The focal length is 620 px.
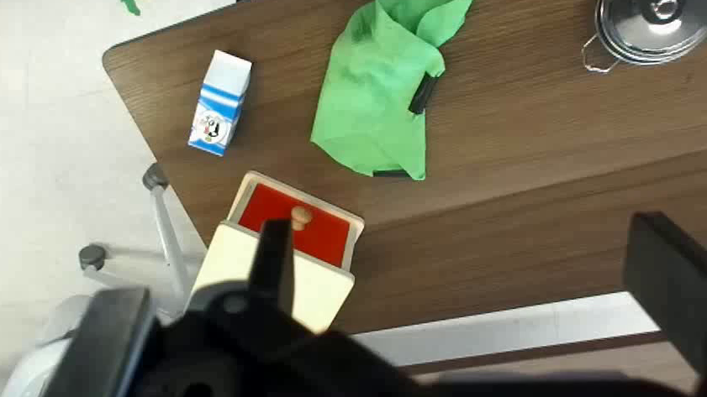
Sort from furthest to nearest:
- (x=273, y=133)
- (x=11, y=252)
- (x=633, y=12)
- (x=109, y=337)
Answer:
(x=11, y=252)
(x=273, y=133)
(x=633, y=12)
(x=109, y=337)

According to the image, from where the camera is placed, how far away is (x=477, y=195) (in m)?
0.678

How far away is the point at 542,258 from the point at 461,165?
5.99 inches

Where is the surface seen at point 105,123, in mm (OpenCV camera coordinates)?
(-618, -188, 1538)

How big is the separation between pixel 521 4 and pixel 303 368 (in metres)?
0.533

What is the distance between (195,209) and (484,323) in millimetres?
1214

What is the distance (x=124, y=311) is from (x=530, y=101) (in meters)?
0.557

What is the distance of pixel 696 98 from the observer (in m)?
0.579

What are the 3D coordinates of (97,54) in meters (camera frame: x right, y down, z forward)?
(-0.596, -0.338, 1.432)

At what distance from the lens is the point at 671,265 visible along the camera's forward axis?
136mm

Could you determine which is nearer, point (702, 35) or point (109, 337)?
point (109, 337)

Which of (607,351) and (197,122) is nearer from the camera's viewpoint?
(197,122)

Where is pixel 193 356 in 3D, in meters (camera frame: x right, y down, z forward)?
(-0.027, 0.027, 0.107)

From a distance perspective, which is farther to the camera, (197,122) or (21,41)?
(21,41)

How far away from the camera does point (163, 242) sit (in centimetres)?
156.7

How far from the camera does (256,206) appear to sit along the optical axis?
2.234 feet

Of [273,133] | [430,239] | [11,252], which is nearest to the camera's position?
[273,133]

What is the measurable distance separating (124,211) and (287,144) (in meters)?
1.152

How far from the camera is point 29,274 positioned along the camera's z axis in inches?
73.50

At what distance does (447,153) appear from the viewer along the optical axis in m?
0.656

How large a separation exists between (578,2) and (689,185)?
9.09 inches

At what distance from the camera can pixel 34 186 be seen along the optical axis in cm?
168.2

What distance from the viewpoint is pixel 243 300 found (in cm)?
11.7
